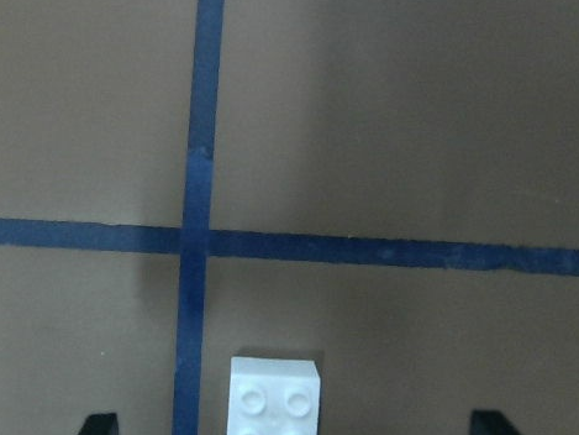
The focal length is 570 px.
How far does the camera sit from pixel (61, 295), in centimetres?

Roughly 19.0 cm.

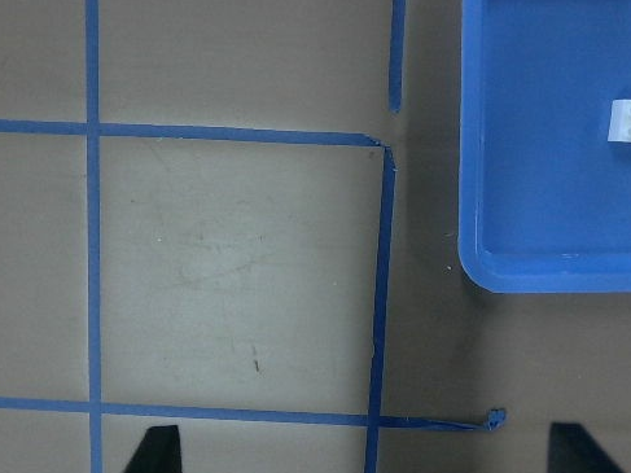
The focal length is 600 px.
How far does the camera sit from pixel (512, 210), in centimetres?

Roughly 48.2 cm.

